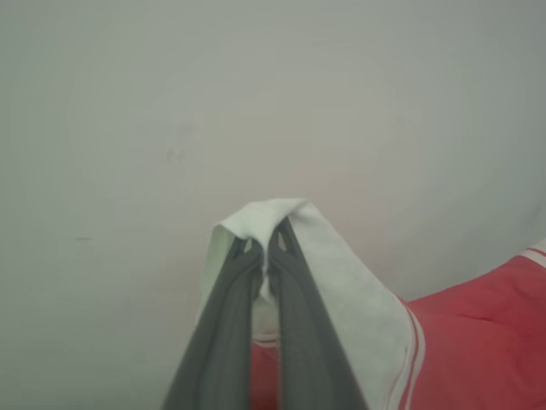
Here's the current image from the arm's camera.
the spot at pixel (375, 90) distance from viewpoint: 34.9 cm
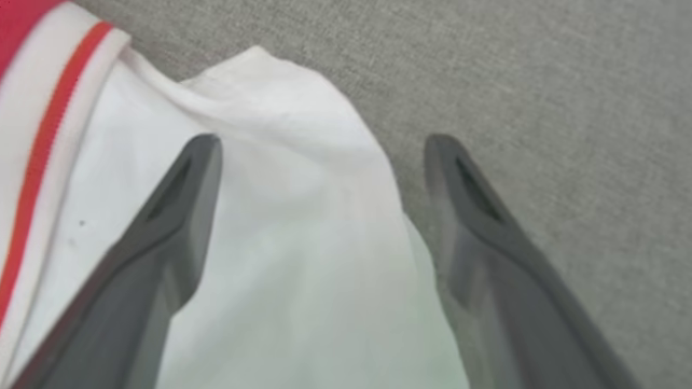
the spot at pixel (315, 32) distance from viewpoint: 14.7 cm
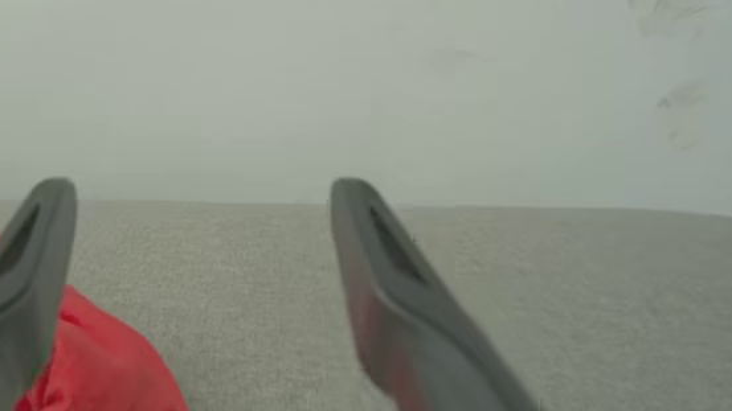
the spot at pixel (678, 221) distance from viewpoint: 52.1 cm
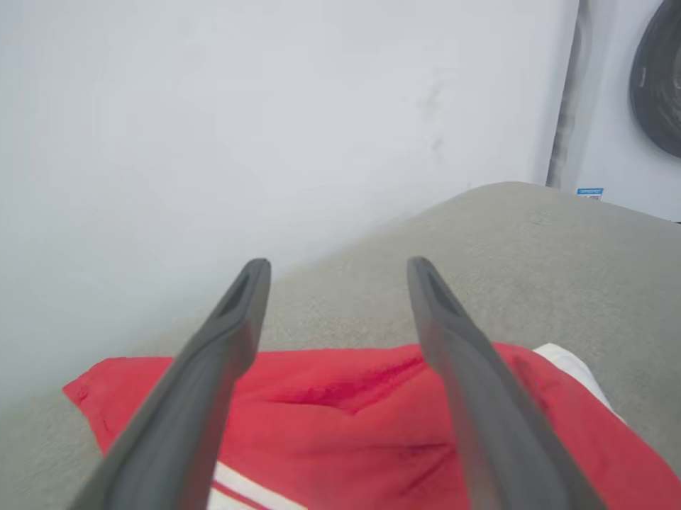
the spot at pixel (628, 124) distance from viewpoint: 81.3 cm
